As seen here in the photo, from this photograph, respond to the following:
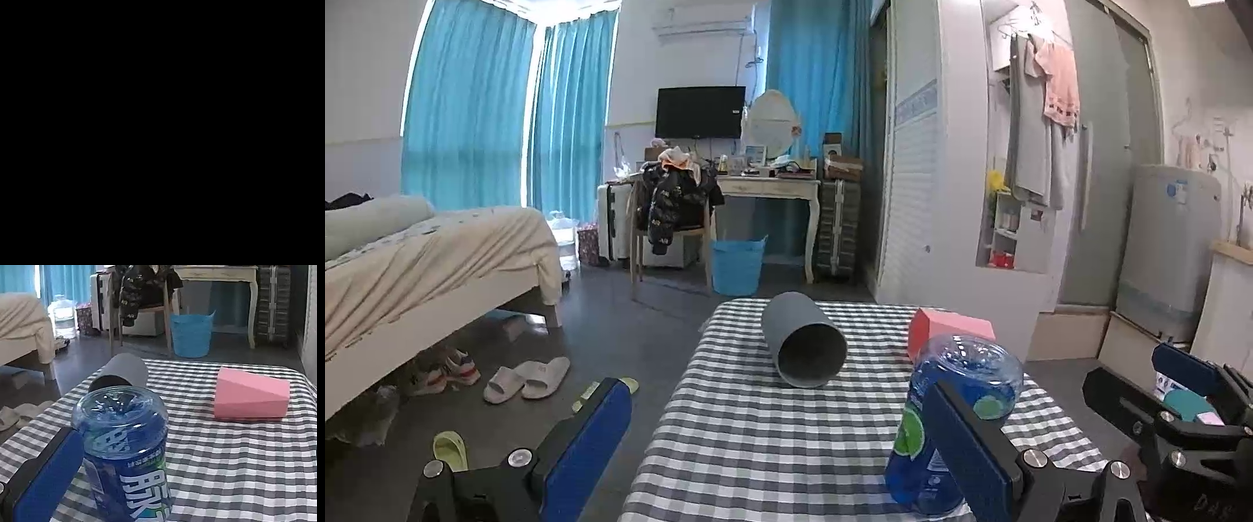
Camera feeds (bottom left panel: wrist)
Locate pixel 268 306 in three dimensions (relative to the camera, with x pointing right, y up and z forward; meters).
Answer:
(0.920, 0.720, 2.145)

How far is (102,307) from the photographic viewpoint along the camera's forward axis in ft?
9.195

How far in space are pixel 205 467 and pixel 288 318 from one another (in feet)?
7.292

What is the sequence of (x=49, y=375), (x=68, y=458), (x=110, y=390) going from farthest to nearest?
(x=49, y=375) > (x=110, y=390) > (x=68, y=458)

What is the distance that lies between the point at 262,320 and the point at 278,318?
14.1 cm

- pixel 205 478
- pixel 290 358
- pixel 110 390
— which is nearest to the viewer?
pixel 110 390

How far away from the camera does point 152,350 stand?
236.0 cm

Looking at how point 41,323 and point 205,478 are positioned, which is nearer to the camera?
point 205,478

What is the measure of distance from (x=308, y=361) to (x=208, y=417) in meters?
1.563

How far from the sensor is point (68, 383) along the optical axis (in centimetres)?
181.1

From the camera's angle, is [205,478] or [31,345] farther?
[31,345]

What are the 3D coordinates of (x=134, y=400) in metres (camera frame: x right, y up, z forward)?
(-0.018, -0.006, 0.206)

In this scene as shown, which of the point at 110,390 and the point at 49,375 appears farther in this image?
the point at 49,375

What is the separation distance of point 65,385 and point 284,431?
166.5cm

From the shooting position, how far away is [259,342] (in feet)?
7.720

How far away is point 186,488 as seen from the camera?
0.869ft

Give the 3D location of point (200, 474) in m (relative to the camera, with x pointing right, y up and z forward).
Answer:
(0.041, -0.085, 0.282)

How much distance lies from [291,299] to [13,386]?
7.595 feet

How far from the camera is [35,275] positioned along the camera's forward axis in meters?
3.347

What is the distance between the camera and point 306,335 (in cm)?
178.7

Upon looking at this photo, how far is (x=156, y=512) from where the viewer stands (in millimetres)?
213

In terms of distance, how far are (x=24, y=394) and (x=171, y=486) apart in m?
1.650

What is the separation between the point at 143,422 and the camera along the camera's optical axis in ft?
0.612
